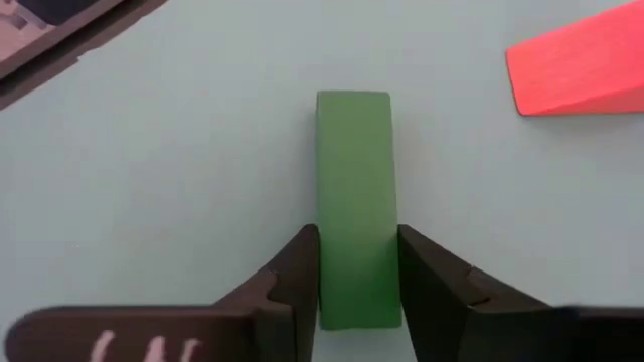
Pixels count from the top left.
**Question:** Getting the salmon-pink rounded block at pixel (576, 66) to the green bar block at pixel (356, 177) means moving it which way on screen, right or left?
A. left
B. right
**Answer:** A. left

**Question:** To get to the green bar block at pixel (356, 177), what vertical direction in the photo does the salmon-pink rounded block at pixel (576, 66) need to move in?
A. down
B. up
**Answer:** A. down

**Question:** Estimate the width of the green bar block at pixel (356, 177): is it below 1 cm?
A. No
B. Yes
**Answer:** A. No

